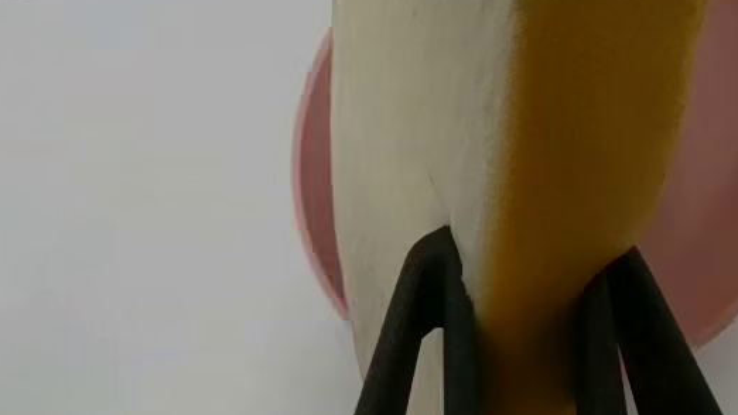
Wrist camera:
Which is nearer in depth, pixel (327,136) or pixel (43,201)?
Pixel (327,136).
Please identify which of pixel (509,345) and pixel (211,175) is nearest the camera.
Pixel (509,345).
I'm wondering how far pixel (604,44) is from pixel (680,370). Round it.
3 cm.
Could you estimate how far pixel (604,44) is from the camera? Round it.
9 cm.
